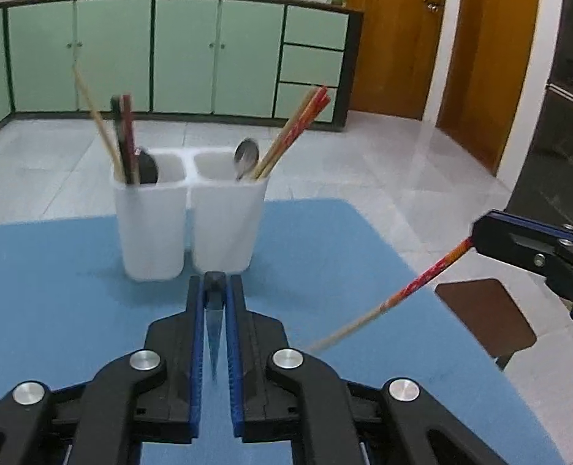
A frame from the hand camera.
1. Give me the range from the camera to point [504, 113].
7.2 ft
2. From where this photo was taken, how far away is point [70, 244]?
1.3 ft
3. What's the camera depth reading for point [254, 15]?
5.9 ft
